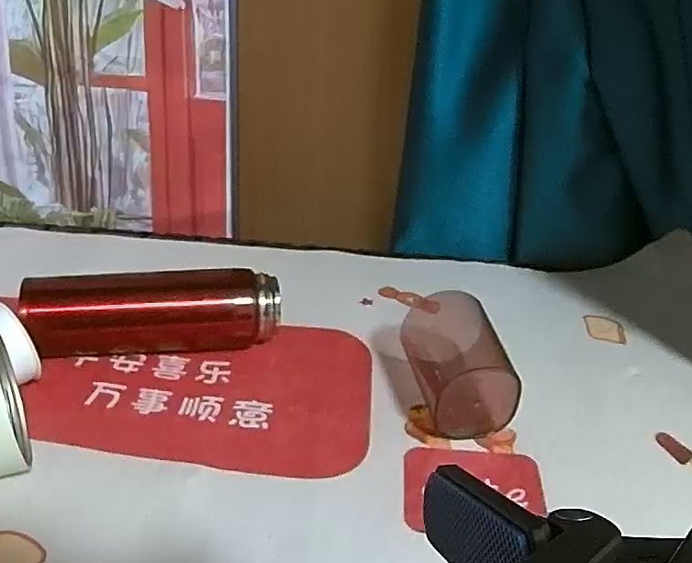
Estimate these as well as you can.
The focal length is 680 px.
Work out which of point (444,532) and point (582,316) is closer to the camera.
point (444,532)

i need the depth for point (567,414)
Roughly is fine.
505 mm

Depth estimate for point (62,327), please. Roughly is fine.
485 mm

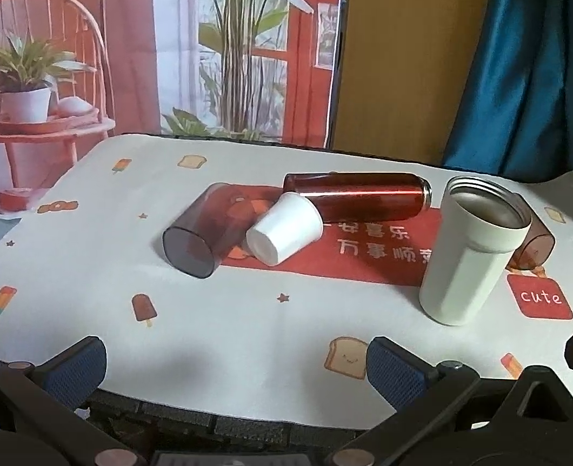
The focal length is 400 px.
Work out which of point (168,58) and point (84,199) is closer to the camera.
point (84,199)

i need the depth for point (45,256)
Roughly is fine.
419 mm

Depth estimate for point (349,424), please. Roughly is fine.
306 mm

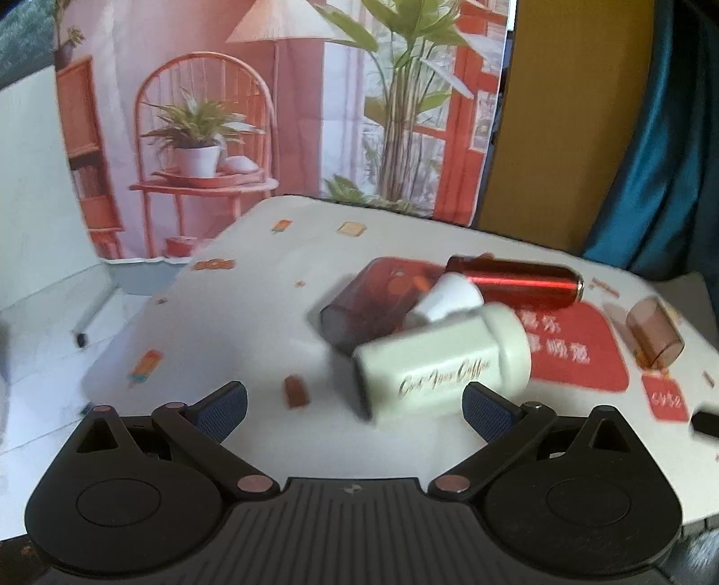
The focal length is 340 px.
Work out which of point (276,47) and point (540,325) is closer to the camera.
point (540,325)

i need the depth for point (529,106)
Roughly is fine.
543 mm

Depth estimate for point (308,454), please. Roughly is fine.
256 mm

